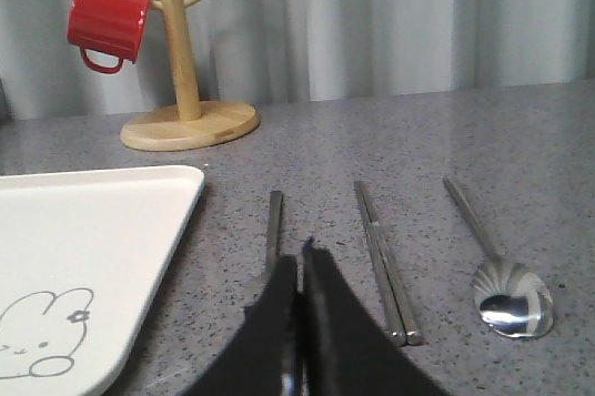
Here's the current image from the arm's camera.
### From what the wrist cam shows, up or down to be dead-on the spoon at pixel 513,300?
down

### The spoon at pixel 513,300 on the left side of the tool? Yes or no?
no

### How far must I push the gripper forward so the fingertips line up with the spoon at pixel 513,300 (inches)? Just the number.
5.2

